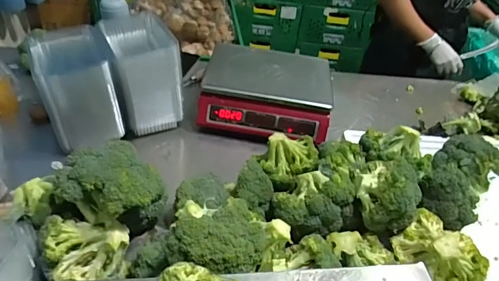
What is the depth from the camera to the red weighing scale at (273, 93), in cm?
92.5
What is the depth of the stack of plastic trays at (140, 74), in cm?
85.5
